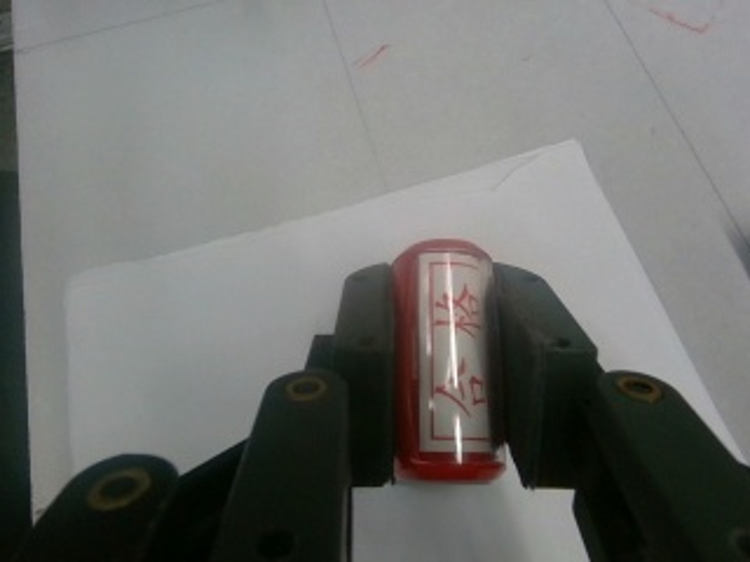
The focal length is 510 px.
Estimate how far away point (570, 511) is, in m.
0.12
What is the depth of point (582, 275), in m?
0.14
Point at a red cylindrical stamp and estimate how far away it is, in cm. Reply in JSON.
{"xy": [448, 439], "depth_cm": 8.0}
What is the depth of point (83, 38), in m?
0.17
